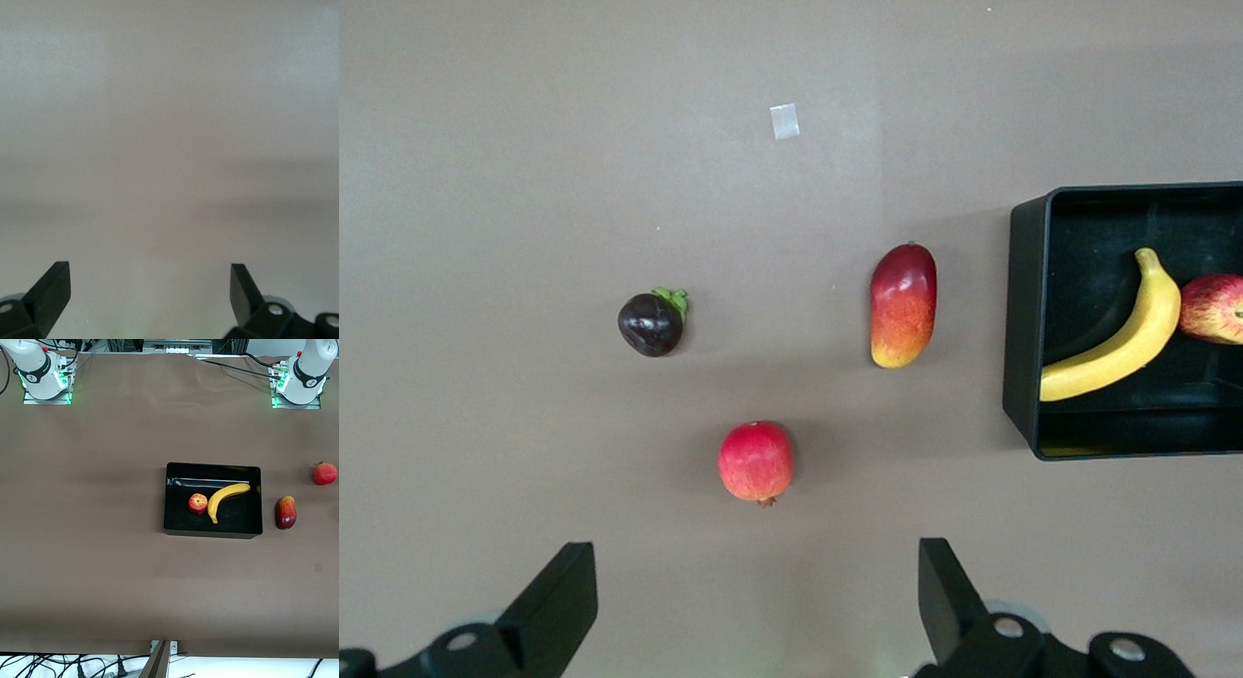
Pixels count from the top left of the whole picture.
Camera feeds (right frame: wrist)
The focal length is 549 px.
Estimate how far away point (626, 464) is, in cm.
59.7
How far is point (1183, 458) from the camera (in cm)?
60.2
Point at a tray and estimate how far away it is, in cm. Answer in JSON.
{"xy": [1021, 325], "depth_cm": 51.7}
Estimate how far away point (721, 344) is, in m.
0.57
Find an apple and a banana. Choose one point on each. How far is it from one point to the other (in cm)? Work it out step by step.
Apple: at (1214, 308), depth ≈ 50.8 cm
Banana: at (1112, 355), depth ≈ 54.1 cm
Difference across the image ≈ 8.8 cm
Depth difference = 54.1 - 50.8 = 3.3 cm
Distance = sqrt(difference across the image^2 + depth difference^2) = sqrt(8.8^2 + 3.3^2) = 9.4 cm
